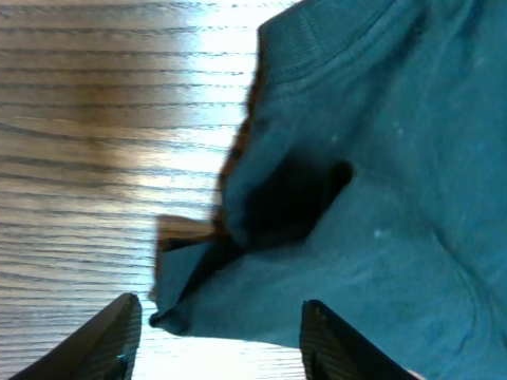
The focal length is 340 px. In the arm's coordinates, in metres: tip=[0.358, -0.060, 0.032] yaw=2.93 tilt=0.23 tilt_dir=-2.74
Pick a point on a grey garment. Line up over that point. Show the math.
Grey garment: pixel (410, 86)
Going straight down, the gripper lands at: (201, 245)
Gap right in the image ≈ 0.078 m
Gap up in the image ≈ 0.060 m
Image right, in the arm's axes = (cos(yaw), sin(yaw)) = (cos(2.93), sin(2.93)) = (-0.978, 0.210)
Image up, in the arm's axes = (-sin(yaw), cos(yaw)) = (-0.210, -0.978)
Move = gap right × image right + gap up × image up = 0.078 × (-0.978, 0.210) + 0.060 × (-0.210, -0.978) = (-0.089, -0.042) m
Target = tip + move = (0.358, -0.060) + (-0.089, -0.042) = (0.269, -0.102) m
Length of the move = √((-0.089)² + (-0.042)²) = 0.098 m
Lined up to begin with (within 0.02 m)? 0.098 ≥ 0.02, so no
